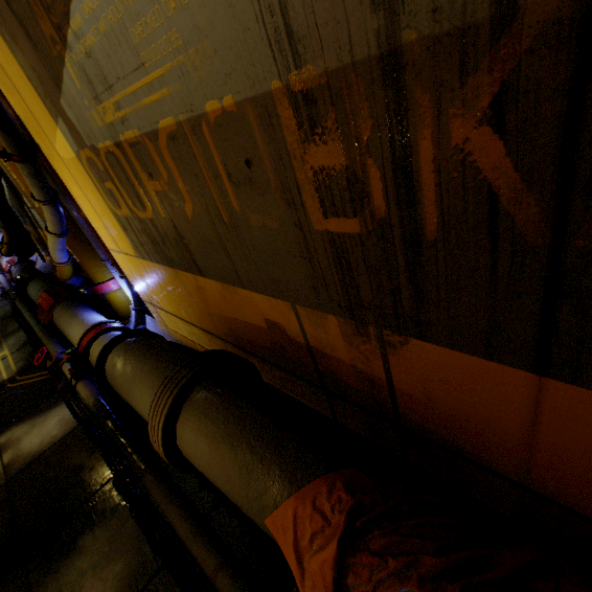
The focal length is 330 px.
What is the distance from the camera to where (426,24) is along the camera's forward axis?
1.07 meters

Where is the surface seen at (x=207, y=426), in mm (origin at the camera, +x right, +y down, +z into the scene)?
(-588, 867, 2211)

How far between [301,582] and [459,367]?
4.50 ft

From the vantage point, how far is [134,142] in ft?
9.28

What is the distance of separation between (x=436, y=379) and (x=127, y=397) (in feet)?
9.03

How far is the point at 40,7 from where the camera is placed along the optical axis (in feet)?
8.44

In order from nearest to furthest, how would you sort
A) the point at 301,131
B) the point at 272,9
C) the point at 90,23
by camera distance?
the point at 272,9 < the point at 301,131 < the point at 90,23

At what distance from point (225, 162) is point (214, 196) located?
37 centimetres

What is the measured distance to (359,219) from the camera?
67.1 inches

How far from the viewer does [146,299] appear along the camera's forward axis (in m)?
5.93

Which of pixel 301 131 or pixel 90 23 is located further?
pixel 90 23

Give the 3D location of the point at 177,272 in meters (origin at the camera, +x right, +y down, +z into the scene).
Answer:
(-1.42, -0.28, 4.02)

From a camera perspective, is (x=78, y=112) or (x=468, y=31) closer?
(x=468, y=31)

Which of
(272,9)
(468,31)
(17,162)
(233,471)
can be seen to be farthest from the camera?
(17,162)

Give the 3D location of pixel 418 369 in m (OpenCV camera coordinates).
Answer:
(0.77, 0.46, 2.08)

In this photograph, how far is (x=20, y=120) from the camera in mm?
4910

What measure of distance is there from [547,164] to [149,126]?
2534mm

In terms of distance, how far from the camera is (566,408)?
153 centimetres

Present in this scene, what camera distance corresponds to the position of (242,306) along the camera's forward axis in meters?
3.34

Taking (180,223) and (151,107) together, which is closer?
(151,107)

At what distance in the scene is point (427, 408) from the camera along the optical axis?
7.41 ft

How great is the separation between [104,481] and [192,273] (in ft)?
9.63

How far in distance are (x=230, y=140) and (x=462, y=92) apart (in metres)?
1.33
